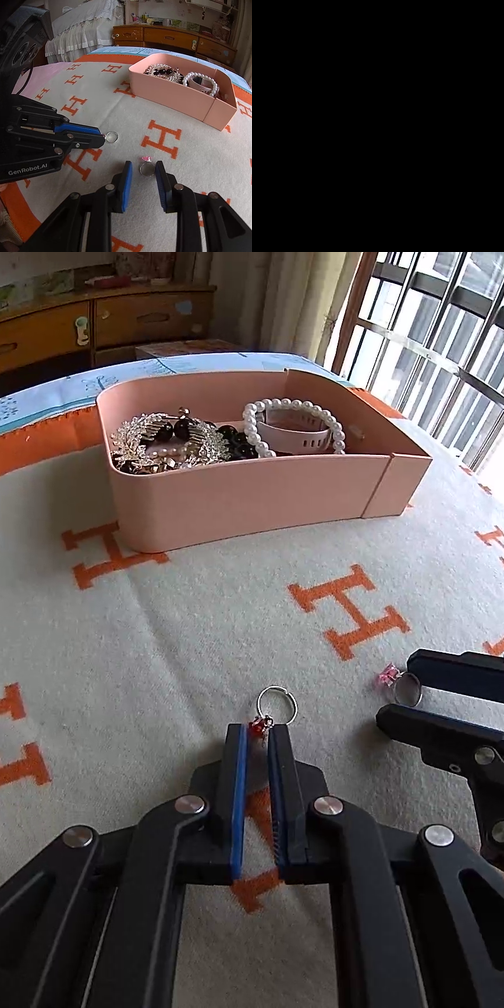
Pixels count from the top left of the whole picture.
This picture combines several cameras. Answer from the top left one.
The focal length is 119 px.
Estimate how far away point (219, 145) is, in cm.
14.3
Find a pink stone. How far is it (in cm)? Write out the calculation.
Position in the image: (147, 168)
Edge pixels: (147, 156), (147, 176)
Size in the image = 176 - 156 = 20 px
Physical size: about 2.3 cm
Distance from the camera = focal length * physical size / size in the image = 119 * 2.3 / 20 = 13.7 cm
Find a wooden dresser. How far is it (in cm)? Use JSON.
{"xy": [173, 40], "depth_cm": 76.5}
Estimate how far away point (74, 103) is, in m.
0.194
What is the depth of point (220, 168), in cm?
12.4
